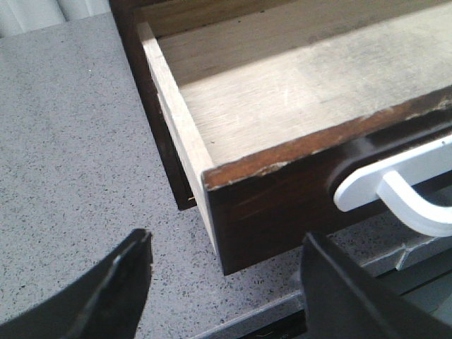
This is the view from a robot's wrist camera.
[INFO] horizontal and vertical fingertip correction for the drawer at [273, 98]: 37 millimetres to the right, 22 millimetres up.
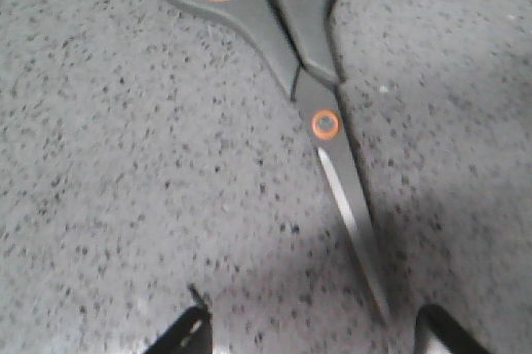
[INFO] horizontal and vertical fingertip correction for the scissors: 14 millimetres to the left, 72 millimetres up.
